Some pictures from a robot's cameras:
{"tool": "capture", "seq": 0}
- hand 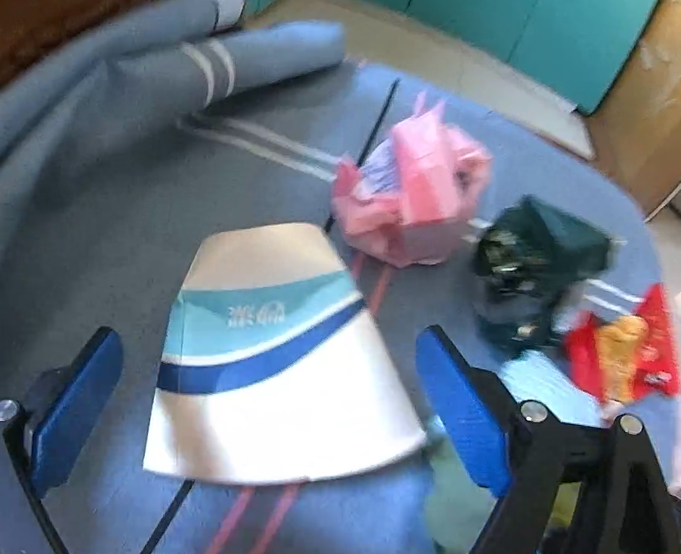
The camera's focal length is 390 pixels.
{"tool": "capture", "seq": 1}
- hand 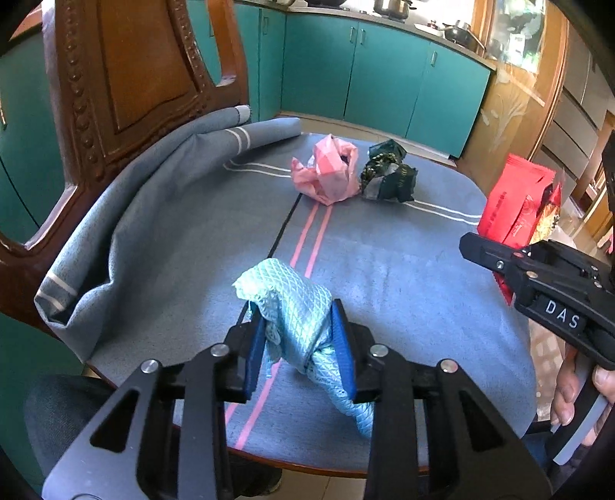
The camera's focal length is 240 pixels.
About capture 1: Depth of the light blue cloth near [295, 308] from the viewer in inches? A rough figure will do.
4 inches
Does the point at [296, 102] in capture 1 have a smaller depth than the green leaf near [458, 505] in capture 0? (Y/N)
N
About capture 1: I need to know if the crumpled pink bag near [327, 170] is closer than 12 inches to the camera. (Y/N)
Y
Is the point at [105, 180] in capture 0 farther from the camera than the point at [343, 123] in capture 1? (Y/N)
N
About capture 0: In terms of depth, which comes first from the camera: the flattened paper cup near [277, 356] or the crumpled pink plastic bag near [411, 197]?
the flattened paper cup
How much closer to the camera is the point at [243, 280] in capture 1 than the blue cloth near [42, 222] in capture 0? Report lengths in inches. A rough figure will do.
1 inch
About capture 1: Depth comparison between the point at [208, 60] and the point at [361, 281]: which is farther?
the point at [208, 60]
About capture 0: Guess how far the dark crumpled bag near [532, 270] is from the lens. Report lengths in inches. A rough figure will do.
6 inches
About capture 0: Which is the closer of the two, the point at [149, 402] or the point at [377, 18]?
the point at [149, 402]
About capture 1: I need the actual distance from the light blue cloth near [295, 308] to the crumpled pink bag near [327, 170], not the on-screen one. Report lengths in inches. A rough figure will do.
5 inches
